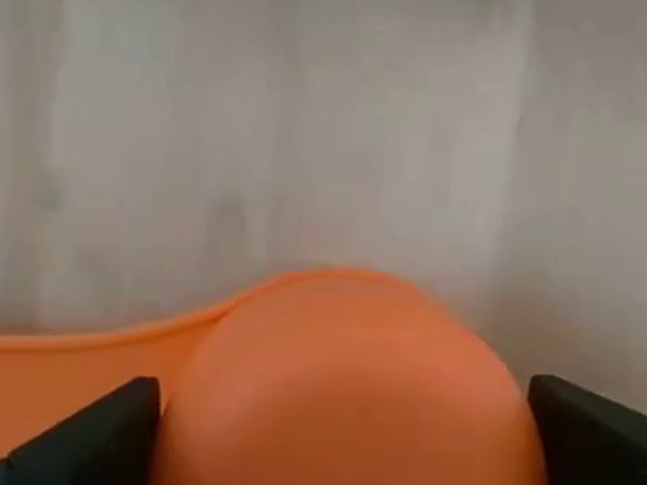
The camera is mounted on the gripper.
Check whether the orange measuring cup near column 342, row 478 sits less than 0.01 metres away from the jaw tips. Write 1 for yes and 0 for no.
0

